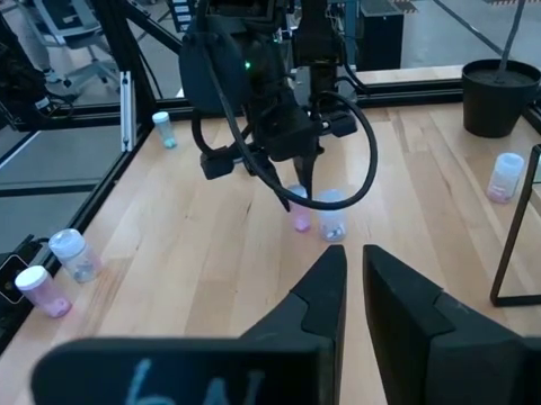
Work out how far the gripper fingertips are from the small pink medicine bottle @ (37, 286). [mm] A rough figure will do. Estimated at 403 millimetres.
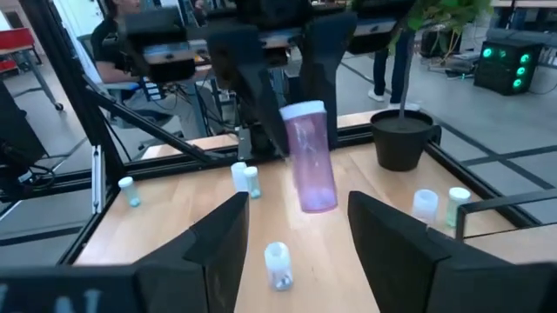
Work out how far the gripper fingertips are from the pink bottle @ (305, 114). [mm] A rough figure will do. Estimated at 63 millimetres.
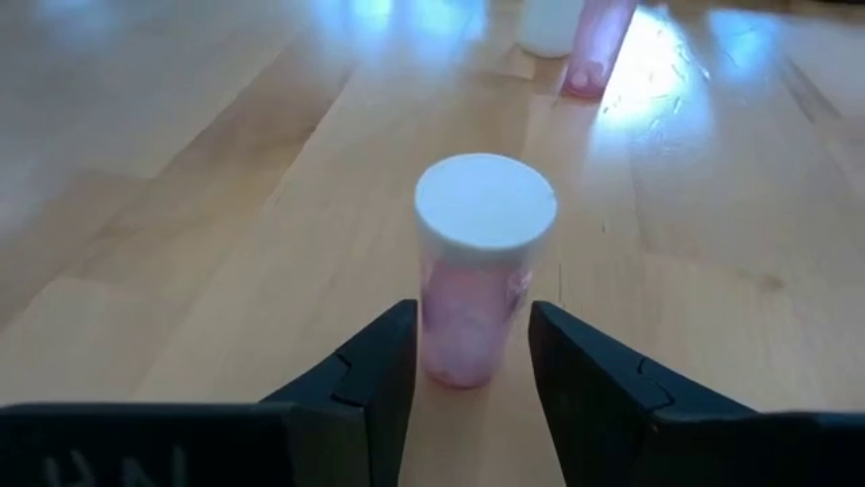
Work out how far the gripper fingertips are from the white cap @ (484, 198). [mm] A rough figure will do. Estimated at 37 millimetres.
